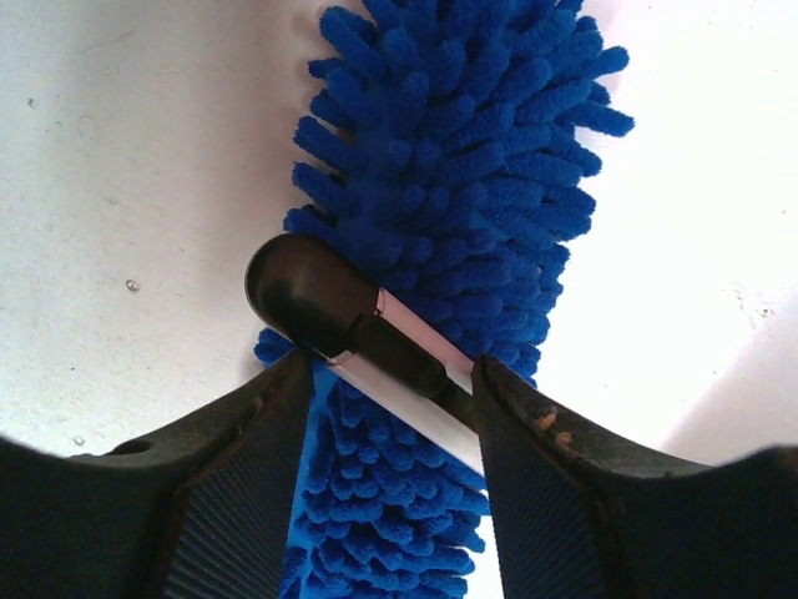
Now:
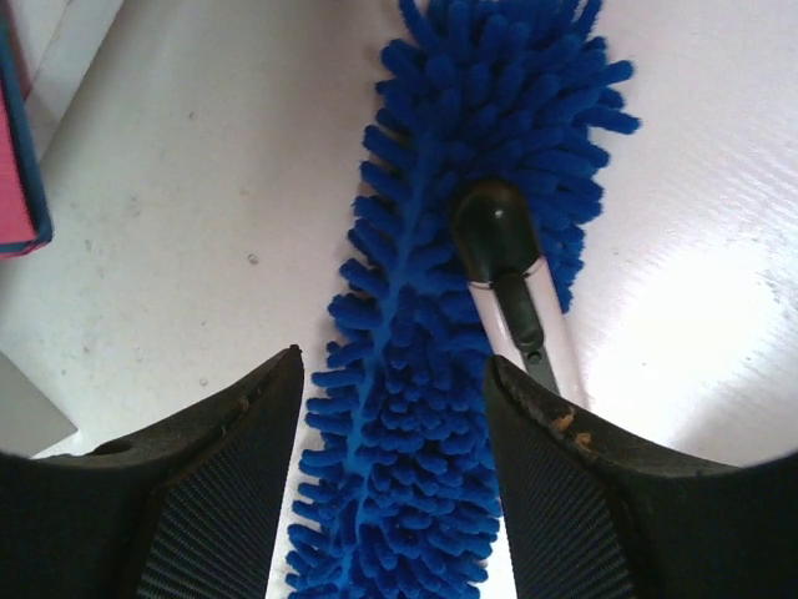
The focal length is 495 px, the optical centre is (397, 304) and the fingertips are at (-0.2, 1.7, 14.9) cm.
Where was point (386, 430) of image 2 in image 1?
[336, 500]
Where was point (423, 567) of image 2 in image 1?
out of view
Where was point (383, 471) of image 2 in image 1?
[334, 549]
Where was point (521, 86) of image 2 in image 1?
[504, 72]
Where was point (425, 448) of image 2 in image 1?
[386, 517]
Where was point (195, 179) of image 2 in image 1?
[43, 185]
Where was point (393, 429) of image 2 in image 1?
[346, 499]
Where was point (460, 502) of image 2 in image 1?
[430, 570]
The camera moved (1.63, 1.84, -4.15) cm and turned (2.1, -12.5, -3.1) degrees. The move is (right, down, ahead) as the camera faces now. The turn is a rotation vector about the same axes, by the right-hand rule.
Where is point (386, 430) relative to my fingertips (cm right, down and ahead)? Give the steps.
Same point in image 1: (336, 500)
Lens distortion: small
Without the rotation = (336, 500) rotated by (-2.1, 12.5, 3.1) degrees = (433, 520)
Parallax in y = 520 - 430 = 90 px
Pixels from centre = 520 - 304 = 216 px
Depth = (focal length * move down - pixels from centre * move ahead) / parallax = (495 * 1.84 - 216 * (-4.15)) / 90 = (910.8 - (-896.4)) / 90 = 1807.2 / 90 = 20.1 cm
Right of the camera = (x - centre x) * depth / focal length = (386 - 397) * 20.1 / 495 = -0.4 cm
Down from the camera = (y - centre y) * depth / focal length = (430 - 304) * 20.1 / 495 = 5.1 cm
From the fingertips = (right, down, depth) - fingertips = (-0.4, 5.1, 20.1) - (-0.2, 1.7, 14.9) = (-0.2, 3.4, 5.2) cm
If I closed now, would that point be between the fingertips? no
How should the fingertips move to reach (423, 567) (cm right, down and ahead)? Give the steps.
Same point in image 1: out of view, so can't triangulate
Depth by eye ~ 21.7 cm
Right of the camera = (x - centre x) * depth / focal length = (423 - 397) * 21.7 / 495 = 1.1 cm
Down from the camera = (y - centre y) * depth / focal length = (567 - 304) * 21.7 / 495 = 11.5 cm
From the fingertips = (right, down, depth) - fingertips = (1.1, 11.5, 21.7) - (-0.2, 1.7, 14.9) = (1.3, 9.8, 6.8) cm
If I closed now, would that point be between the fingertips? no
